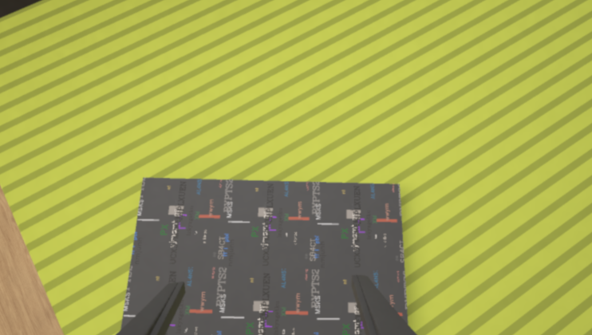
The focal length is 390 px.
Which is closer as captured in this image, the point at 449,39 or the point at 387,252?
the point at 387,252

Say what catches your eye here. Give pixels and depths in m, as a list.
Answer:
- book (266, 266): 0.318 m

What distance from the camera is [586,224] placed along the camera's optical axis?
345mm

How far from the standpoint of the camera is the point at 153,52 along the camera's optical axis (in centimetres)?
39.2

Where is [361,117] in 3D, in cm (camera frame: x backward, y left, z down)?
(-37.3, -6.4, -4.8)

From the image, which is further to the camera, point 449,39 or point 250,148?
point 449,39

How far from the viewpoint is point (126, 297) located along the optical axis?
12.18 inches

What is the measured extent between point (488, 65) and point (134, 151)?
35.9 cm

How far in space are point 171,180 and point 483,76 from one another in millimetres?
320

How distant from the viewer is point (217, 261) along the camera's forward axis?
31.9 centimetres

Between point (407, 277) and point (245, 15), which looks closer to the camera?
point (407, 277)

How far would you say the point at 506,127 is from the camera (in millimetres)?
373

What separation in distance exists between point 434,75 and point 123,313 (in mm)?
354

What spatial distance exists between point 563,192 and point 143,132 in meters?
0.395

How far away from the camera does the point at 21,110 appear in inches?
14.56

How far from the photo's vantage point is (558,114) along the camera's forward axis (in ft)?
1.240

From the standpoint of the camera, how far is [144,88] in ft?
1.244

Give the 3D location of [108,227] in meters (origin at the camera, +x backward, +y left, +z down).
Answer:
(-0.337, 0.162, 0.052)
